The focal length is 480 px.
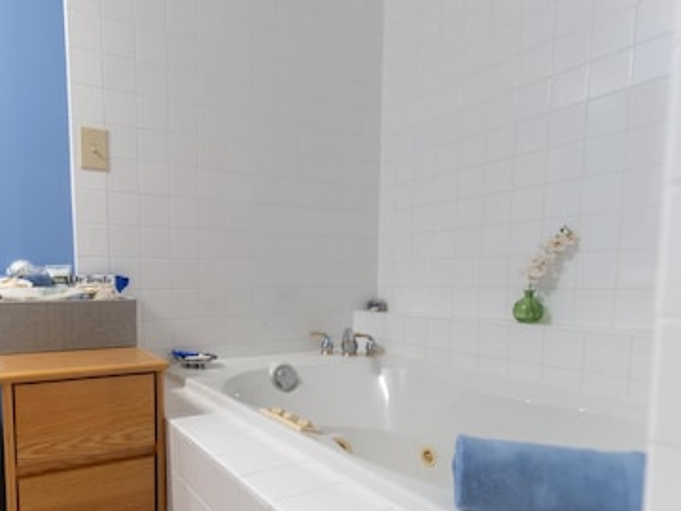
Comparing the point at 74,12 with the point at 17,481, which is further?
the point at 74,12

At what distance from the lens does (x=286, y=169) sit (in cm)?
187

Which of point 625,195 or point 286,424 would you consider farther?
point 625,195

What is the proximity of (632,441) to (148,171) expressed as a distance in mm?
1526

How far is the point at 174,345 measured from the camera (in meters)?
1.57

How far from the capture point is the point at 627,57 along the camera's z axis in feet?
4.73

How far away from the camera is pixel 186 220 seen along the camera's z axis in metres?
1.61

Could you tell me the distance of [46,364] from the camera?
1.00 meters

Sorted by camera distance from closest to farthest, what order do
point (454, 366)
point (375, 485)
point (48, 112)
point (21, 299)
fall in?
point (375, 485) → point (21, 299) → point (48, 112) → point (454, 366)

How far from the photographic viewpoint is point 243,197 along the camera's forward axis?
5.75 ft

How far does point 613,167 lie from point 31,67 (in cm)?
165

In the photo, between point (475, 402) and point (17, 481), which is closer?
point (17, 481)

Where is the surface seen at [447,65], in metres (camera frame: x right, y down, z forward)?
(0.36, -0.67, 1.90)

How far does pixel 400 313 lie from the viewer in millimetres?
1952

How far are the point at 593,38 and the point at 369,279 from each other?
1.07m

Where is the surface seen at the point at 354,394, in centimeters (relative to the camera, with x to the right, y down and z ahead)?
(4, 52, 172)

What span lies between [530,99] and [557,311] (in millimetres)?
655

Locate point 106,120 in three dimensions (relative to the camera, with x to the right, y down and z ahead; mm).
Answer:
(-737, -416, 1455)

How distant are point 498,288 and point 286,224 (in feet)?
2.59

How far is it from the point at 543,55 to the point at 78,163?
1.44 metres

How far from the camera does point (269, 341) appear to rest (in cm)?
180

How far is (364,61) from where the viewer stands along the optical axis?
6.88 feet

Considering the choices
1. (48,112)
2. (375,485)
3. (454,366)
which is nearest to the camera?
(375,485)
